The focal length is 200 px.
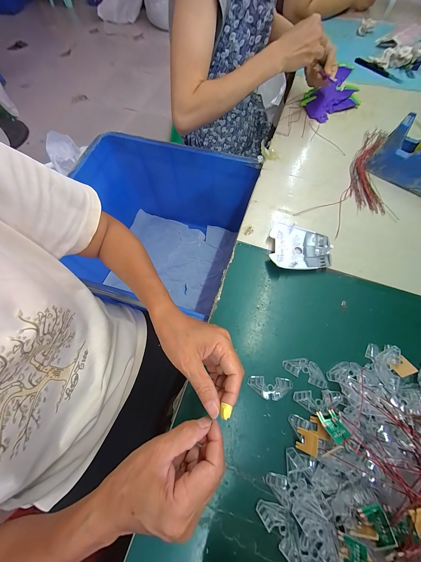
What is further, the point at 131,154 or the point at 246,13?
the point at 131,154

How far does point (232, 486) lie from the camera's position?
0.852ft

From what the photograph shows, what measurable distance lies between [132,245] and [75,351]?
0.185 metres

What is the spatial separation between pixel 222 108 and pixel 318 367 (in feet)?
1.787

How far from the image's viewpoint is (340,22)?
30.30 inches

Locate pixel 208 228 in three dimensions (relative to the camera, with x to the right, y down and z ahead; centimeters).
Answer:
(-0.7, -22.1, 85.2)

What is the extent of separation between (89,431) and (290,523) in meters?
0.310

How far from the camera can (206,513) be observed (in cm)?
25.0

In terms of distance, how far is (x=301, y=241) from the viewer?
38.7 centimetres

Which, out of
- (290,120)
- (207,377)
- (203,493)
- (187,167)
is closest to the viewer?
(203,493)

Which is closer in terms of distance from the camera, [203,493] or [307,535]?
[203,493]

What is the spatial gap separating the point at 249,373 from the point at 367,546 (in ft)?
0.650

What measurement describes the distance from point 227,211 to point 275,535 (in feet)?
2.550

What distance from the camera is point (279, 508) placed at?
0.248 m

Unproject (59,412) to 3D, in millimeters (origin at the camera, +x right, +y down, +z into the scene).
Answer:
(-215, 186, 284)

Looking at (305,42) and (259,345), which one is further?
(305,42)

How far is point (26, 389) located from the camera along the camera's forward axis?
0.754 ft

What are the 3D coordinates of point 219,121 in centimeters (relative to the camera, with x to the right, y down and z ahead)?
(2.8, -48.3, 60.7)

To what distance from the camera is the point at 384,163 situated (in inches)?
17.18

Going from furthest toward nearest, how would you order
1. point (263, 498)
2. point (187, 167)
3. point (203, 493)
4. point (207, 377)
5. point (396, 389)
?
point (187, 167), point (396, 389), point (263, 498), point (207, 377), point (203, 493)

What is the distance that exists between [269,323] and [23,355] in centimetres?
32.2

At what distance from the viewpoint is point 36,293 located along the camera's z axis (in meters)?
0.219

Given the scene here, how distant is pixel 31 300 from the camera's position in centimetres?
21.4
